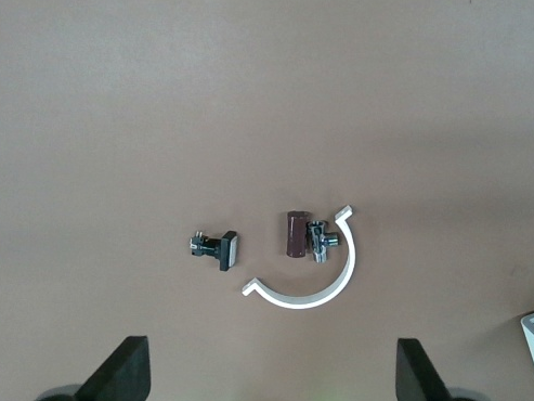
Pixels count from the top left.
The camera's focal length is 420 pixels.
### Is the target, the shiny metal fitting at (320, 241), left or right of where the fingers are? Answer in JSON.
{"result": "right"}

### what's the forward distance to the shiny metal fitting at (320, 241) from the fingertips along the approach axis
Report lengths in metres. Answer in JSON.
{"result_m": 0.426}

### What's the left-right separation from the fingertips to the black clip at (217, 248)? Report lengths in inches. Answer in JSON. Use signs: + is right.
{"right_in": -4.2}

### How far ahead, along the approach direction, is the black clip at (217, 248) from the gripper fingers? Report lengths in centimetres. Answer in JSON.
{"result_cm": 42.5}

